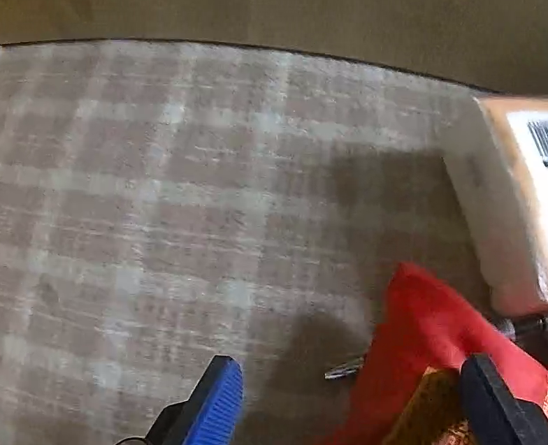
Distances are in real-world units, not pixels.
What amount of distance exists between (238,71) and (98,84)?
75mm

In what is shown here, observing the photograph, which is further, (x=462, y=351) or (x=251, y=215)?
(x=251, y=215)

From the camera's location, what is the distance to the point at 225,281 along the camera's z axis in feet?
0.548

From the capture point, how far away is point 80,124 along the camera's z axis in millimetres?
196

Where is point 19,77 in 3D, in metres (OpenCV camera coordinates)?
(-0.153, -0.086, 0.211)

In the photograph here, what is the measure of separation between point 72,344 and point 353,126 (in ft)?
0.510

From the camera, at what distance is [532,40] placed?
0.554ft

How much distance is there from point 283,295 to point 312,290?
1.2cm

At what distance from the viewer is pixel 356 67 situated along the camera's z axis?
0.207 m

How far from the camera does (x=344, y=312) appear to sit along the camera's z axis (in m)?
0.162

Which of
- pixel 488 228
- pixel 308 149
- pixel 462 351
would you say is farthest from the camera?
pixel 308 149

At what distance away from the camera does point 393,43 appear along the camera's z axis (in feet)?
0.634

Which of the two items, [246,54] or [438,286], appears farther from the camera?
[246,54]

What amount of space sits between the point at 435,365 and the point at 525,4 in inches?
6.48

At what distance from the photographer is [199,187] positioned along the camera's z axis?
0.182 meters

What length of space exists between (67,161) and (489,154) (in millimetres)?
183

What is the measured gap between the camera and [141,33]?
0.211m

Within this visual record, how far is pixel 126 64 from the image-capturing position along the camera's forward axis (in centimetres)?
21.0

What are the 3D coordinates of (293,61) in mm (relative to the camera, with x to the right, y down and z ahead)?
(8, -82, 208)

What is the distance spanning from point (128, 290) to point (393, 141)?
13.2cm

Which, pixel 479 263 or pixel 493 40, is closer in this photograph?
pixel 479 263

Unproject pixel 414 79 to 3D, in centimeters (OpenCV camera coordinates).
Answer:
(7.0, -7.5, 20.4)

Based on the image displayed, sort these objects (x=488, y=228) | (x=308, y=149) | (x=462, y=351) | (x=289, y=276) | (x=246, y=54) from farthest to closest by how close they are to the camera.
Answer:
(x=246, y=54), (x=308, y=149), (x=289, y=276), (x=488, y=228), (x=462, y=351)
